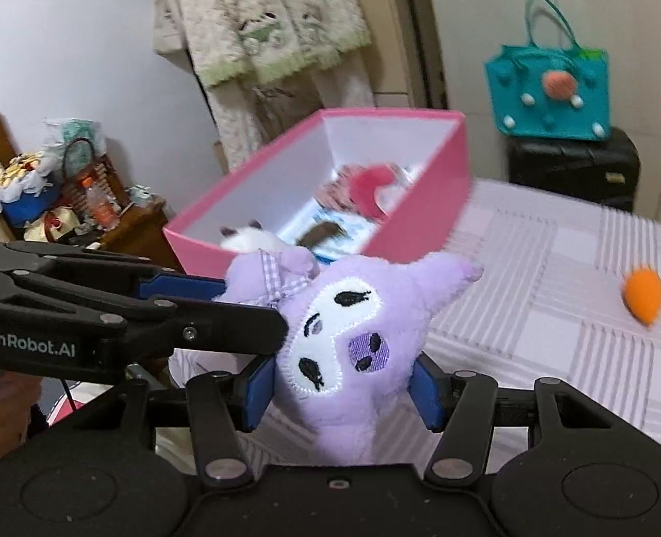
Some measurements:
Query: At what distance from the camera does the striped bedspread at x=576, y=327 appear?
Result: 0.271 m
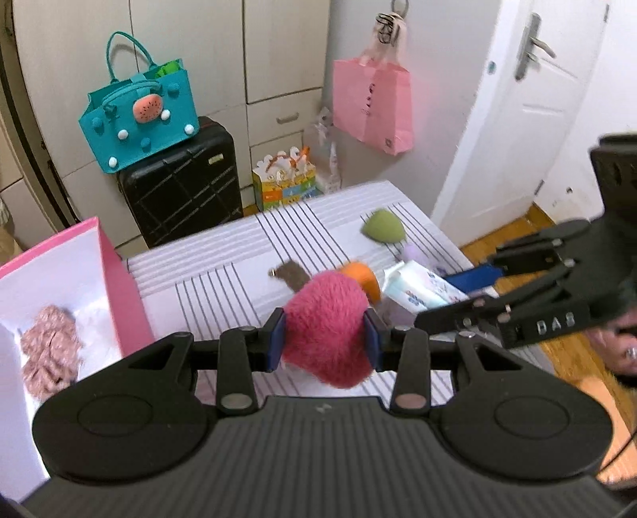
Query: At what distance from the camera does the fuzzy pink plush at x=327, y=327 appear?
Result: 0.137 m
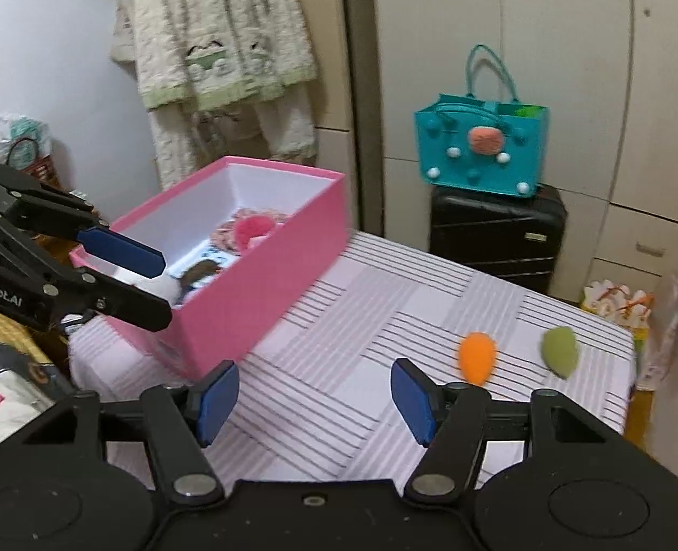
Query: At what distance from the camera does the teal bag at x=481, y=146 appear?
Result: 0.817 m
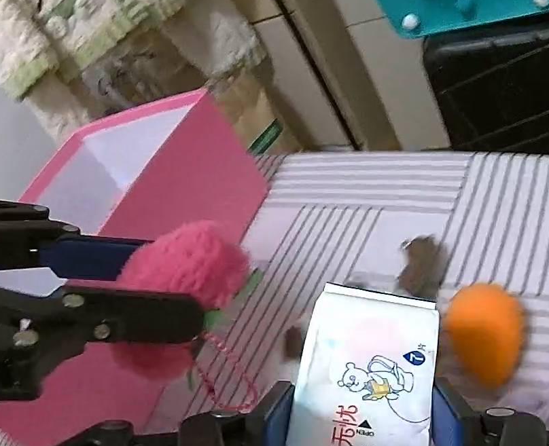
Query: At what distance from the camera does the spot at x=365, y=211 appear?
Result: 0.355 m
